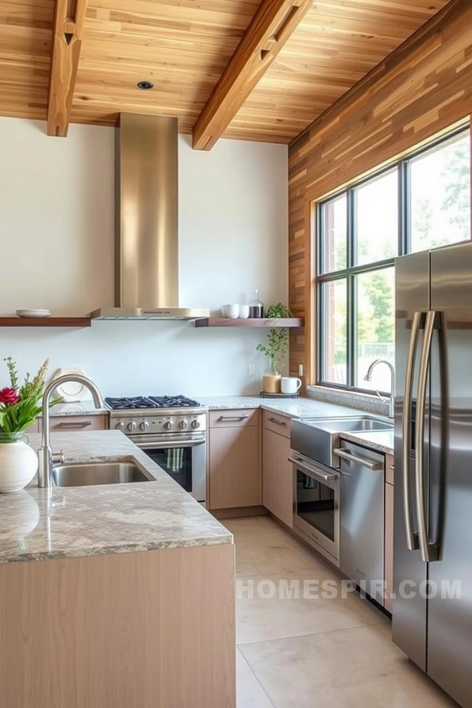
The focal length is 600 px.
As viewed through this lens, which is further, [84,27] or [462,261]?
[84,27]

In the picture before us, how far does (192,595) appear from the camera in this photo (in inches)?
59.0

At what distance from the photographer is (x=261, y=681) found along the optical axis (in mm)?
2430

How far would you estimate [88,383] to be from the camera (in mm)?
1900

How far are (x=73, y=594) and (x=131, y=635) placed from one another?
0.58ft

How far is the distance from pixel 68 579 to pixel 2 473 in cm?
57

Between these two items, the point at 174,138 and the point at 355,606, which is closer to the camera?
the point at 355,606

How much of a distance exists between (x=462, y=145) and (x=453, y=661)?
2.46 meters

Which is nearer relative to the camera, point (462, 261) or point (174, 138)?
point (462, 261)

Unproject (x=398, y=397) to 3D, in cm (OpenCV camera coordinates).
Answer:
(68, 18, 252)

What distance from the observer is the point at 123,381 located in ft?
16.1

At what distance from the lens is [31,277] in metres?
4.70

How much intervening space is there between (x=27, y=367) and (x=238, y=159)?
97.6 inches

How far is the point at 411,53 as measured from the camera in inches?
134

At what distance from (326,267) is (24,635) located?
393 centimetres

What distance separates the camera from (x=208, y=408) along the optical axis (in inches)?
174

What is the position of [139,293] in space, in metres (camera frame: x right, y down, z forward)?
(-0.75, -0.48, 4.70)

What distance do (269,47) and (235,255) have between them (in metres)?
2.12

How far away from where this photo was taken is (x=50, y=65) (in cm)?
363

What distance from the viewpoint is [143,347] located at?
4.95 meters

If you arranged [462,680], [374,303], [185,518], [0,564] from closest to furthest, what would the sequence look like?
[0,564]
[185,518]
[462,680]
[374,303]

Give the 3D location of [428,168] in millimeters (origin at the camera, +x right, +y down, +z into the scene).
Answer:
(1109, -1068, 3471)

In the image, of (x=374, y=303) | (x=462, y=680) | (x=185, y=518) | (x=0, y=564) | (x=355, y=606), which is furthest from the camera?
(x=374, y=303)
